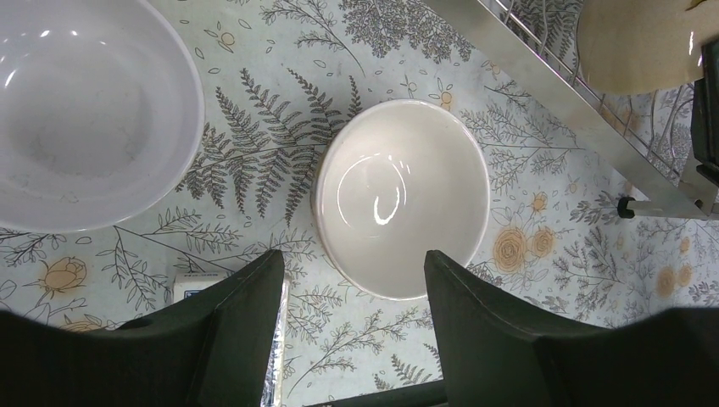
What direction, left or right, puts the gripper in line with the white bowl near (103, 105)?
left
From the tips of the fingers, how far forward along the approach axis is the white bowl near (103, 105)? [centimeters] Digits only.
8.0
